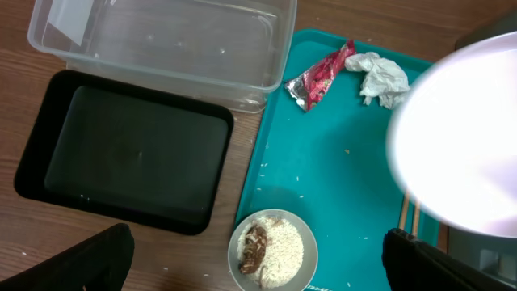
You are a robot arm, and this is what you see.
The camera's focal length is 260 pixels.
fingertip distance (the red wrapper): 0.340 m
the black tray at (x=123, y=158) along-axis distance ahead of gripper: 0.275 m
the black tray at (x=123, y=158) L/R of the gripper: Left
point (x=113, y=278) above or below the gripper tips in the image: Below
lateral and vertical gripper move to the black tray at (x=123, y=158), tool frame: Left 0.206 m, down 0.118 m
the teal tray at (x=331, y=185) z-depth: 0.409 m
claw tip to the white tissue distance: 0.385 m
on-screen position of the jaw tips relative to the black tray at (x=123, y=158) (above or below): Below
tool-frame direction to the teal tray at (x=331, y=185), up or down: Down
